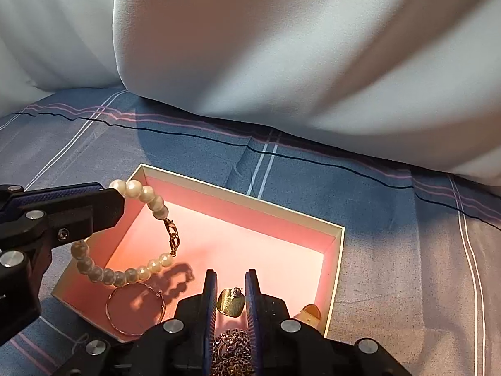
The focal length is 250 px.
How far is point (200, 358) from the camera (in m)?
0.066
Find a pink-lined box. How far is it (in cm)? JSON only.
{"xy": [333, 250], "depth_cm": 20.6}
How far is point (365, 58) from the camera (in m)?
0.145
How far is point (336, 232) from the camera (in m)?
0.206
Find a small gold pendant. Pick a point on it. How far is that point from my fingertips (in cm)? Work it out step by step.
Where the fingertips would meet: pixel (230, 281), depth ~ 12.9 cm
Small gold pendant: pixel (230, 302), depth ~ 12.0 cm
Forward = object depth - fingertip depth = 12.0 - 12.9 = -0.9 cm
Right of the fingertips ~ 0.0 cm
Down from the fingertips ~ 0.9 cm
Straight-line distance = sqrt(forward**2 + right**2 + down**2) = sqrt((-0.9)**2 + 0.0**2 + 0.9**2) = 1.3 cm
